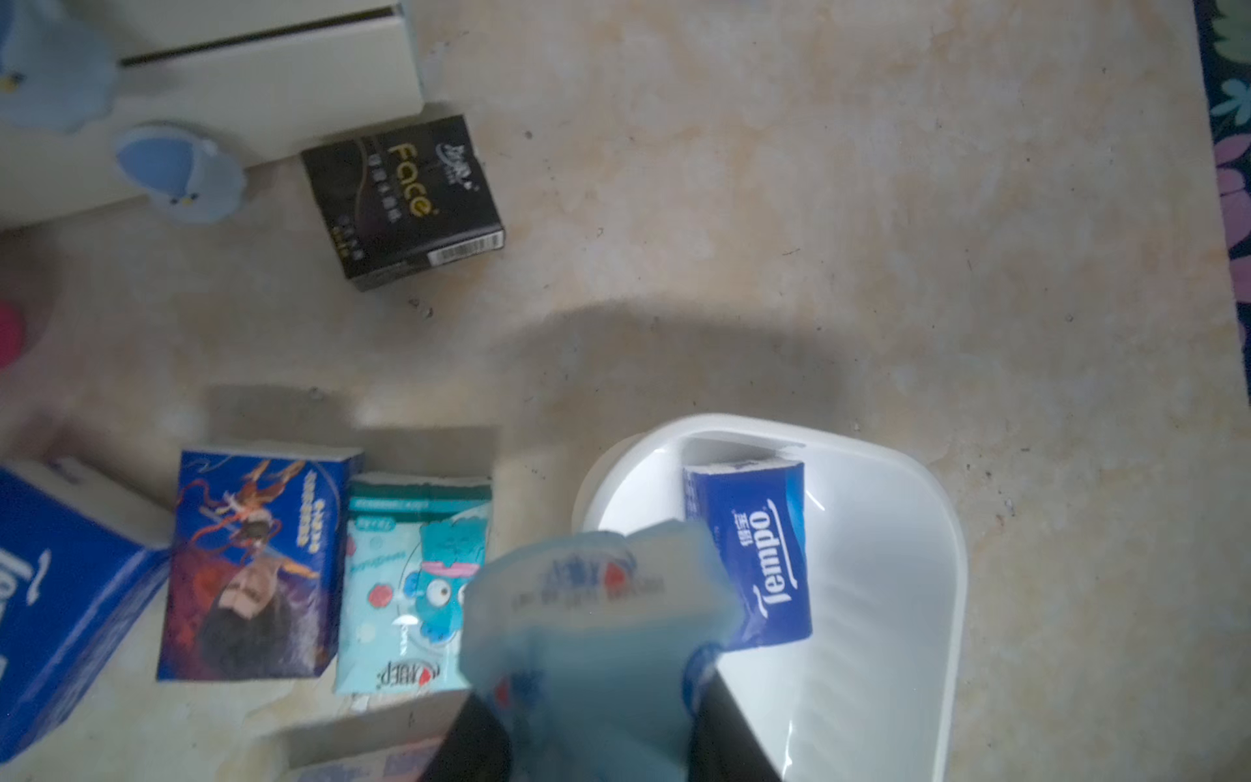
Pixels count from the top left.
(1) I'm curious how wide the black packet at 401,193 is. Tell me briefly.
Solution: Somewhere near 6 centimetres.
(2) Estimate the distance between the camera and the black packet at 401,193. Tell me briefly.
Solution: That's 17 centimetres.
